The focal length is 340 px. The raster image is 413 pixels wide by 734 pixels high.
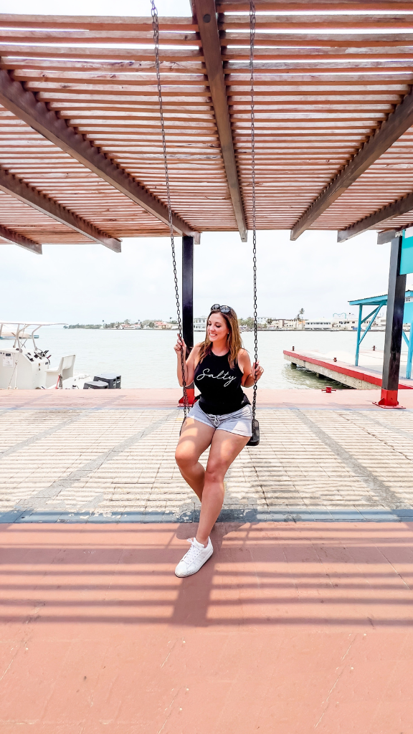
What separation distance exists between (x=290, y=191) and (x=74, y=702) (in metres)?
4.79

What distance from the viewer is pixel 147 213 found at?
5.09 m

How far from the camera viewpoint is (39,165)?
367cm

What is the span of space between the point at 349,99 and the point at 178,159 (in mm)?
1599

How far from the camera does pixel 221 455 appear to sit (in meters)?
2.14

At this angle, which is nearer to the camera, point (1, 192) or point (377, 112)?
point (377, 112)

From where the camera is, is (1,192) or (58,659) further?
(1,192)

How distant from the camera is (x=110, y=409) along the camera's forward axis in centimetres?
596

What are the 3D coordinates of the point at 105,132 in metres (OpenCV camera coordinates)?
(-0.90, -2.07, 2.98)

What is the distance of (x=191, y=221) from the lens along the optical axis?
5629mm

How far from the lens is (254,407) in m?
2.61

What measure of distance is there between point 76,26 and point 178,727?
11.6ft

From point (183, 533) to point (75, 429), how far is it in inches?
118

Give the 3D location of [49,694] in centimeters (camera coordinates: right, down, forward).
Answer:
(-66, 137, 141)

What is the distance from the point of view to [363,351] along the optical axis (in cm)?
2330

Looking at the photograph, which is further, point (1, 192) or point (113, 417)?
point (113, 417)

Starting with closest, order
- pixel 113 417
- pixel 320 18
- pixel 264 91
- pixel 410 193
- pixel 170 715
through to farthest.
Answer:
pixel 170 715
pixel 320 18
pixel 264 91
pixel 410 193
pixel 113 417

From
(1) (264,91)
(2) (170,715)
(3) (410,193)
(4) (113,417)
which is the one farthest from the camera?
(4) (113,417)

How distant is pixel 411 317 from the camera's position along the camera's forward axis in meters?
11.0

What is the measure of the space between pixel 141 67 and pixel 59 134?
943 mm

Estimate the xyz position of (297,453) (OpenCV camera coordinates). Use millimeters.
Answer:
(1074, 1015, 3969)

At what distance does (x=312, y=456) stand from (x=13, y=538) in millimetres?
2981

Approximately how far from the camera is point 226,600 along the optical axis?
1.86 meters
